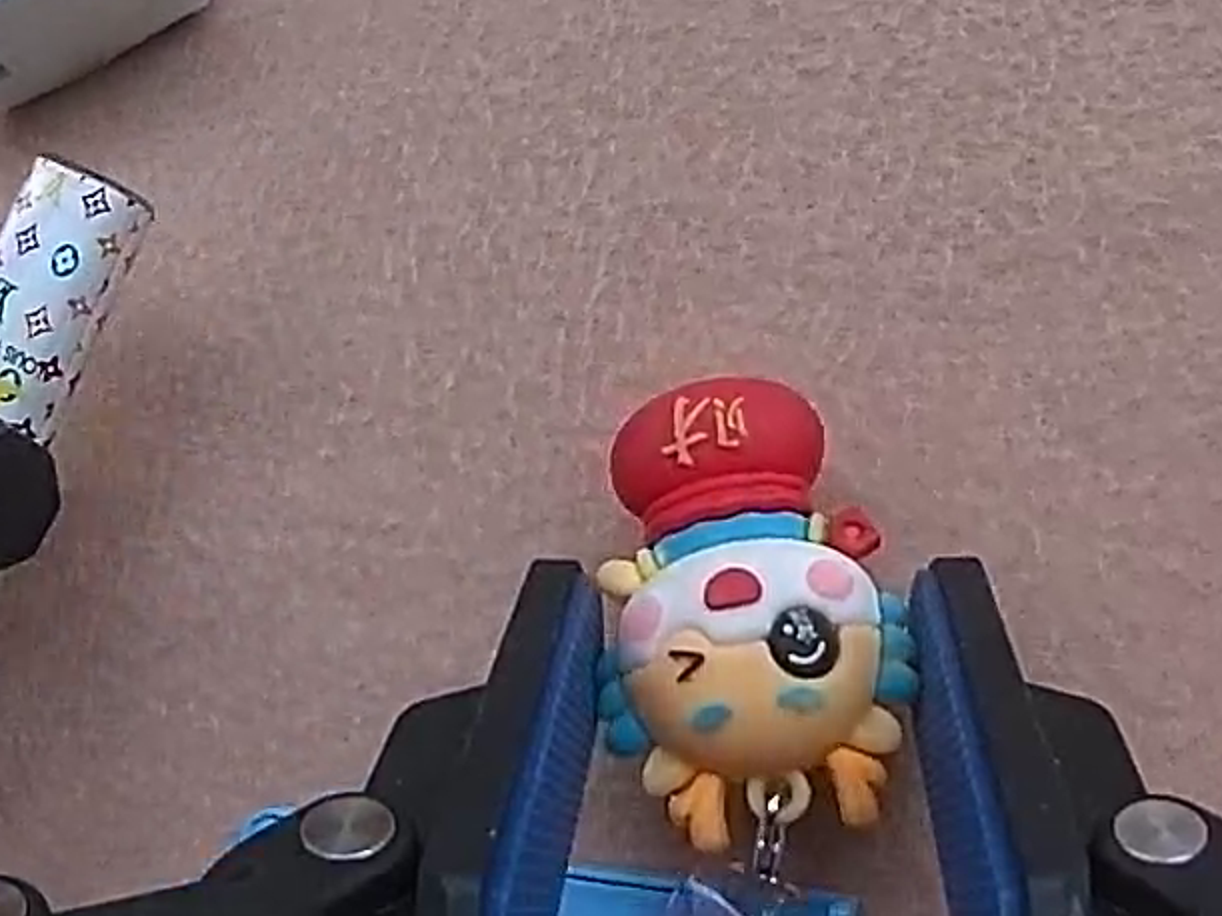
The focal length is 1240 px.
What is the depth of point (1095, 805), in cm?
8.1
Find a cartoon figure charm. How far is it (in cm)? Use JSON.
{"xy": [761, 663], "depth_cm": 10.4}
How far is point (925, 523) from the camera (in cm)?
13.8
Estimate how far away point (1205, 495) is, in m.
0.13
